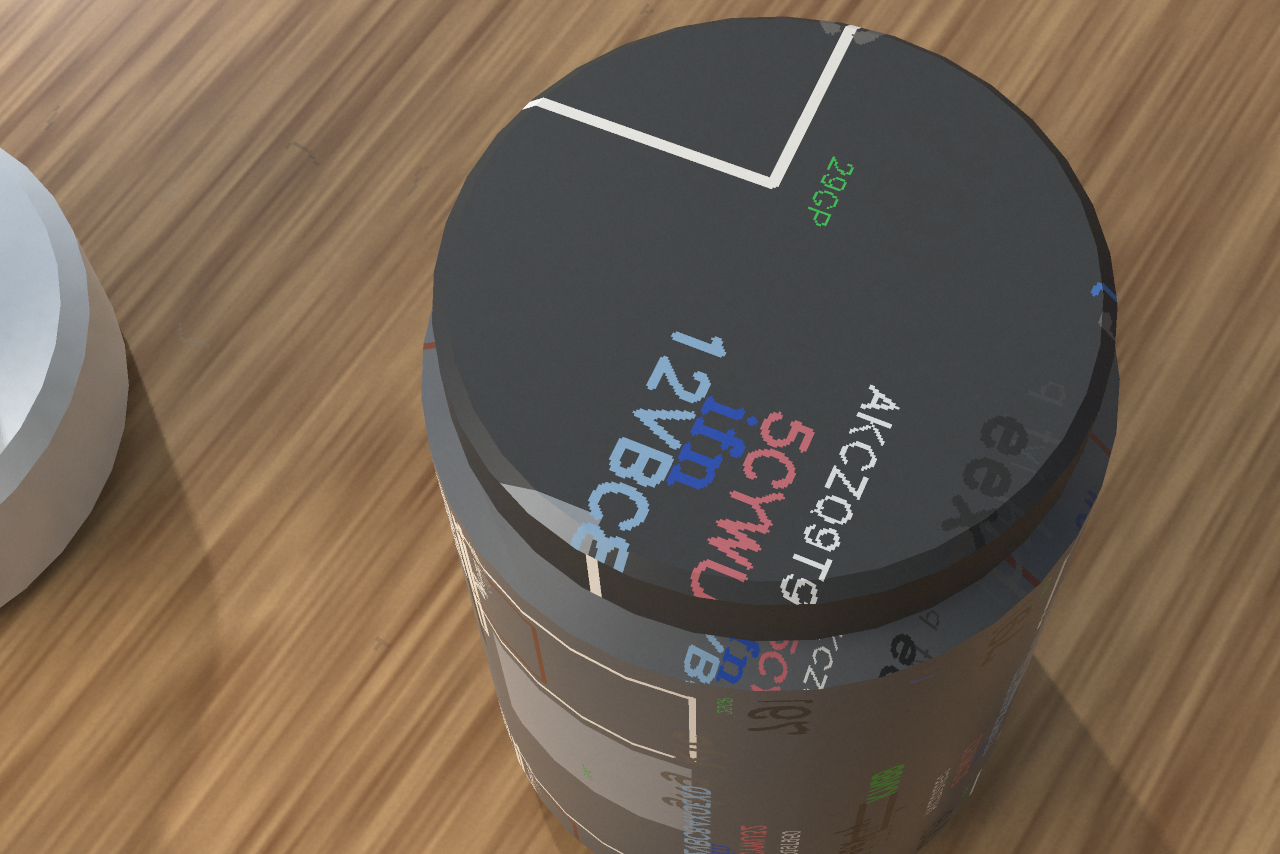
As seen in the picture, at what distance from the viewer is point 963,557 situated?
0.726ft

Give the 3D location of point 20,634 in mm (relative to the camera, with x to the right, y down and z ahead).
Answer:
(-112, 37, 359)

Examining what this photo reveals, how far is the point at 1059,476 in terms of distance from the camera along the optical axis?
22.6 centimetres

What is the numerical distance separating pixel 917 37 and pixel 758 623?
221mm

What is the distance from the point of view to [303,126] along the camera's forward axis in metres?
0.409

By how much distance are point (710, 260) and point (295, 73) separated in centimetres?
20.2

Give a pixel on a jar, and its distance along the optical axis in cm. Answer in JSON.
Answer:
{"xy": [767, 431], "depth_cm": 22.7}

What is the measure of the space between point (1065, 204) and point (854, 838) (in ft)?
0.353

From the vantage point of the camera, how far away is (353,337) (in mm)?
385

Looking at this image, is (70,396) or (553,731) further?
(70,396)

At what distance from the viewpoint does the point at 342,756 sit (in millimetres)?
347

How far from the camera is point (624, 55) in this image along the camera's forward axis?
25.2cm

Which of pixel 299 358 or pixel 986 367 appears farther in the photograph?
pixel 299 358

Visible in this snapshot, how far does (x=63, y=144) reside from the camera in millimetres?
408

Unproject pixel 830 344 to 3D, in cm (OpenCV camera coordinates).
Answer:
(2.2, -1.0, 23.2)

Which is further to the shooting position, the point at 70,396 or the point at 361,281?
the point at 361,281

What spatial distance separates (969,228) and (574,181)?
4.8cm

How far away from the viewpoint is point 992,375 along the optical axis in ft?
0.753
